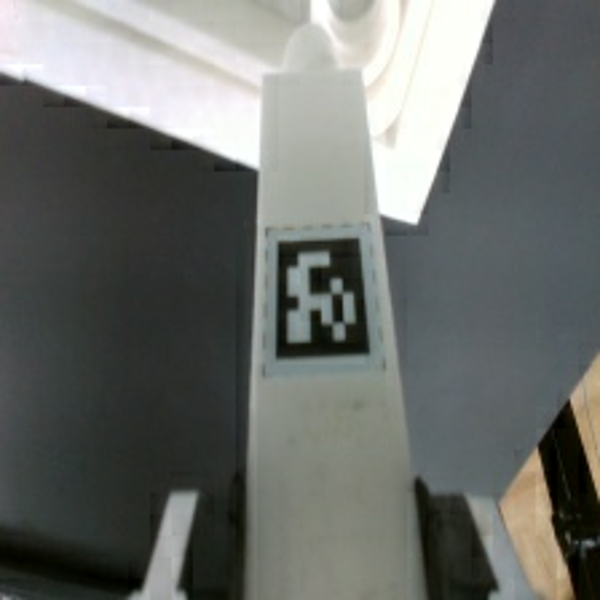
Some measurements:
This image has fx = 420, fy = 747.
Q: Which one's nearer, the point at (502, 73) or the point at (298, 451)? Answer in a sentence.
A: That's the point at (298, 451).
Q: How far apart, point to point, are the point at (502, 73) and the point at (38, 550) (centimeters)? Tell me briefly.
A: Roughly 44.1 cm.
Q: Find the distance between the point at (365, 57) and the camera. Report lengths in centimeters. Tell me briefly.
A: Roughly 16.9 cm from the viewpoint.
Q: Camera-to-point at (223, 432) range (centimeters)? Answer in a sentence.
A: The depth is 31.9 cm.
Q: What distance separates the point at (38, 550) from the camera (centimeters)? Tell me briefly.
A: 39.9 cm.
Q: Need the farther of the point at (183, 253) and the point at (537, 526) from the camera. Tell me briefly.
A: Farther: the point at (537, 526)
Q: Calculate the distance from the point at (537, 526) to the point at (298, 451). Report lengths in centimeters. Answer in a sentence.
A: My estimate is 201.5 cm.
